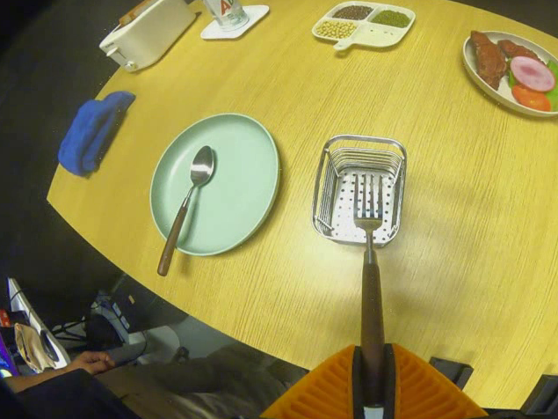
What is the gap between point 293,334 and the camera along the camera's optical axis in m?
0.321

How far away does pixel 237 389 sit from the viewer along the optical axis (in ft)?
1.793

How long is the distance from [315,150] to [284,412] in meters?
0.335

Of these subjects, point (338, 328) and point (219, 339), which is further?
point (219, 339)

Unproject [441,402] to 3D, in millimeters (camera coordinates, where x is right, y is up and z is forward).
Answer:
(50, -78, 66)

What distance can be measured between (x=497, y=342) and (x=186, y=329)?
4.191 feet

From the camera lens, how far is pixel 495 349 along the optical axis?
0.227 m

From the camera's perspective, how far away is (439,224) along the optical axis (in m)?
0.288

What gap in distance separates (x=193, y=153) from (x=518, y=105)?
1.544 feet

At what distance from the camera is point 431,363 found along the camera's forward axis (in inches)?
9.78

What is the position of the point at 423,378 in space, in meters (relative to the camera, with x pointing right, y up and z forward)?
(0.053, -0.079, 0.087)

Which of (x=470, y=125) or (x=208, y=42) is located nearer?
(x=470, y=125)

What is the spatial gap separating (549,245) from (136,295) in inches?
45.33

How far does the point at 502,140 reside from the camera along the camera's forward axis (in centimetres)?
28.1

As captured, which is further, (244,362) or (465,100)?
(244,362)

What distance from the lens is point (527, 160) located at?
0.862 ft

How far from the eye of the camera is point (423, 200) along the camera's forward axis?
30.1 centimetres

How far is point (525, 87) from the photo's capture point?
0.270 meters

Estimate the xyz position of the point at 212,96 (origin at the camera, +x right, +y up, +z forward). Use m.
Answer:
(-0.130, 0.222, 0.461)

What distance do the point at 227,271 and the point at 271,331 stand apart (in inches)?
4.07

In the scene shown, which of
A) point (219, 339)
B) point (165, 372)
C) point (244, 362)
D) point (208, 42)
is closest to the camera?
point (165, 372)

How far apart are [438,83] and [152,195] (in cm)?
45.1

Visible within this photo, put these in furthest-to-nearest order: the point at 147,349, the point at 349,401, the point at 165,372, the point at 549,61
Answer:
the point at 147,349 → the point at 165,372 → the point at 549,61 → the point at 349,401
